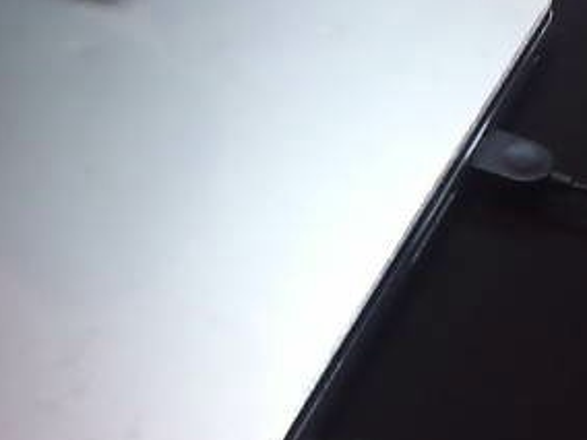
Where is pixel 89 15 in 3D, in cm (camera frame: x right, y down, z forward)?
(-6.1, -6.2, 29.2)

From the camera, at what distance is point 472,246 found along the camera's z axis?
229mm

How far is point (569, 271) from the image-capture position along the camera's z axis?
0.719 ft

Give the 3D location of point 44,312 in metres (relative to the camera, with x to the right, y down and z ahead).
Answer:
(-0.053, 0.019, 0.217)

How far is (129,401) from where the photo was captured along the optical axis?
0.651 feet

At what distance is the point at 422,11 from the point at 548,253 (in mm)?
85

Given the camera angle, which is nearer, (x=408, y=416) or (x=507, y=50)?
(x=408, y=416)

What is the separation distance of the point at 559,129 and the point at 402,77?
0.046 metres

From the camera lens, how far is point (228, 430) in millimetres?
190

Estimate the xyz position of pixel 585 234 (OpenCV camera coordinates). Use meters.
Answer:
(0.072, 0.004, 0.226)

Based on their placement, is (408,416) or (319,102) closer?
(408,416)

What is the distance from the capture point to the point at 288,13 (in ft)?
0.912

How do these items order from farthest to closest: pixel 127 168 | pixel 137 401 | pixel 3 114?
1. pixel 3 114
2. pixel 127 168
3. pixel 137 401

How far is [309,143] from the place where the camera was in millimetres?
239

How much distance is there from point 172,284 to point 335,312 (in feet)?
0.124

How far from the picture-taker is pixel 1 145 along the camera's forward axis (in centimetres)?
25.7

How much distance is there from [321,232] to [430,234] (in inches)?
1.08

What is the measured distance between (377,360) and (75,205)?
8.3 cm

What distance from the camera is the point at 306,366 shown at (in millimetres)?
196

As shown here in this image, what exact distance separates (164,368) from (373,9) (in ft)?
0.412

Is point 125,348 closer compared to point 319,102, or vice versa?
point 125,348

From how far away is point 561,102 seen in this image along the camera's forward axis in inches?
10.13

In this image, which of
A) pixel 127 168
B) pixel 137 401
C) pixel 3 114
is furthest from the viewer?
pixel 3 114
